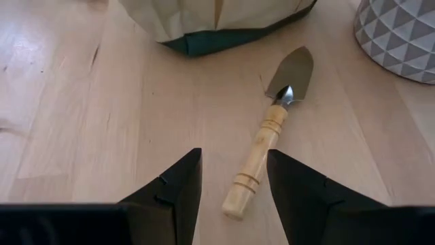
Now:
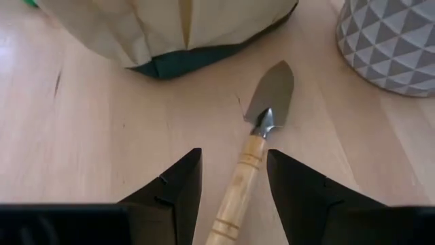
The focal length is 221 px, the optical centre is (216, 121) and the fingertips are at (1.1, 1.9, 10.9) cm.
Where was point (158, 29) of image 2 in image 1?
[193, 7]
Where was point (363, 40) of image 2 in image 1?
[380, 27]
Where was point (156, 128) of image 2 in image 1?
[183, 99]
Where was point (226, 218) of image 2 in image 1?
[247, 172]
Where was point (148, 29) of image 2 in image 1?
[184, 6]
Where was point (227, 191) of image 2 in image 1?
[249, 149]
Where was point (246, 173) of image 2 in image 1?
[267, 136]
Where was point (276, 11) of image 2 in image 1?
[298, 2]
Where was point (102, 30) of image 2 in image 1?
[146, 3]
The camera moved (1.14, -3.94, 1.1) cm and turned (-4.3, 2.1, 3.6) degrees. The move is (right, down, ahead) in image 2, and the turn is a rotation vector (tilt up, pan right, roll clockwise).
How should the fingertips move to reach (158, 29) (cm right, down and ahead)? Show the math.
In image 1: (193, 7)
Lens distortion: small
With the camera's turn undone = (193, 7) rotated by (4.3, -2.1, -3.6) degrees = (176, -14)
Shift in y = -14 - 29 = -43 px
Pixels from centre = -14 - 121 = -135 px
Depth = (focal length * move down - pixels from centre * move ahead) / shift = (221 * (-3.94) - (-135) * 1.1) / (-43) = (-870.74 - (-148.5)) / (-43) = -722.24 / (-43) = 16.8 cm
Right of the camera = (x - centre x) * depth / focal length = (158 - 216) * 16.8 / 221 = -4.4 cm
Down from the camera = (y - centre y) * depth / focal length = (29 - 121) * 16.8 / 221 = -7.0 cm
Offset = (right, down, depth) - fingertips = (-4.4, -7.0, 16.8) - (1.1, 1.9, 10.9) = (-5.5, -8.9, 5.9) cm
Would closing now pinch that exact spot? no
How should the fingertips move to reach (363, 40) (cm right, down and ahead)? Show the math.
In image 1: (380, 27)
Lens distortion: small
With the camera's turn undone = (380, 27) rotated by (4.3, -2.1, -3.6) degrees = (367, -1)
Shift in y = -1 - 40 = -41 px
Pixels from centre = -1 - 121 = -122 px
Depth = (focal length * move down - pixels from centre * move ahead) / shift = (221 * (-3.94) - (-122) * 1.1) / (-41) = (-870.74 - (-134.2)) / (-41) = -736.54 / (-41) = 18.0 cm
Right of the camera = (x - centre x) * depth / focal length = (363 - 216) * 18.0 / 221 = 12.0 cm
Down from the camera = (y - centre y) * depth / focal length = (40 - 121) * 18.0 / 221 = -6.6 cm
Offset = (right, down, depth) - fingertips = (12.0, -6.6, 18.0) - (1.1, 1.9, 10.9) = (10.9, -8.5, 7.1) cm
Would closing now pinch that exact spot? no
